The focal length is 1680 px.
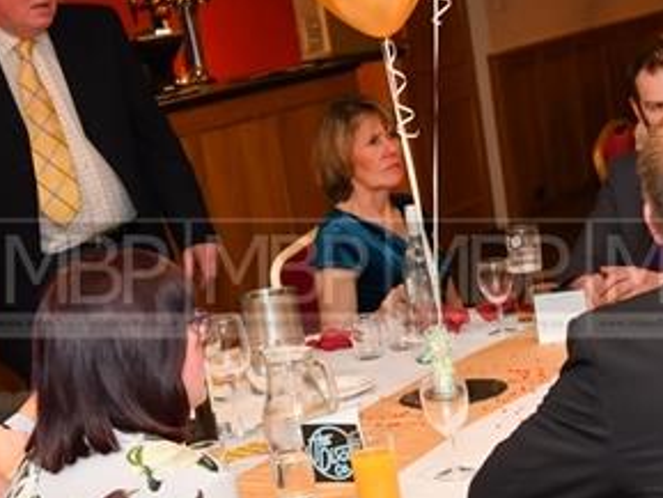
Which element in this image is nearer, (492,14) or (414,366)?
(414,366)

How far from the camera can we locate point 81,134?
14.5ft

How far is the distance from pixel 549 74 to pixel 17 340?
662cm

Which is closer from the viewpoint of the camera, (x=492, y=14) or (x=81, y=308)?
(x=81, y=308)

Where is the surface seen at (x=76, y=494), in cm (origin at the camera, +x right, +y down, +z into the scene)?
(-29, 28, 195)

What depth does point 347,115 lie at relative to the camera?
13.0 ft

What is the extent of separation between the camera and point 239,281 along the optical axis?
700cm

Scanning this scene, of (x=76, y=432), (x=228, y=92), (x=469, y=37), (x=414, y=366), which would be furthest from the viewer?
(x=469, y=37)

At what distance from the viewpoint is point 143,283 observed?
2.02 m

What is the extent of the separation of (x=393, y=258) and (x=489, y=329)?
579 mm

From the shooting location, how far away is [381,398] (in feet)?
10.0

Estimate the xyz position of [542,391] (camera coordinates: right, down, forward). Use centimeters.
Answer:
(36, 25, 288)

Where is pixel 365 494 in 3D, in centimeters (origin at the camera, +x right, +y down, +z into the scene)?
(5, 35, 240)

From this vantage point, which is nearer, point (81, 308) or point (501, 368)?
point (81, 308)

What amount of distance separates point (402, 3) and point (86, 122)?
4.04 ft

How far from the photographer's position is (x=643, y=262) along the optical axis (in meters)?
3.76

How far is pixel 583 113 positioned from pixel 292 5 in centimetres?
307

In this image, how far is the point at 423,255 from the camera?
3390 millimetres

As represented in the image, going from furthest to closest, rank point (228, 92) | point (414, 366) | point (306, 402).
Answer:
point (228, 92), point (414, 366), point (306, 402)

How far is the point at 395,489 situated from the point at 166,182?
7.50 feet

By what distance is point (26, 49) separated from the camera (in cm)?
437

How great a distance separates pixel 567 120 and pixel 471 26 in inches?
51.2

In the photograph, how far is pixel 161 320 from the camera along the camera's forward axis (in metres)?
2.01
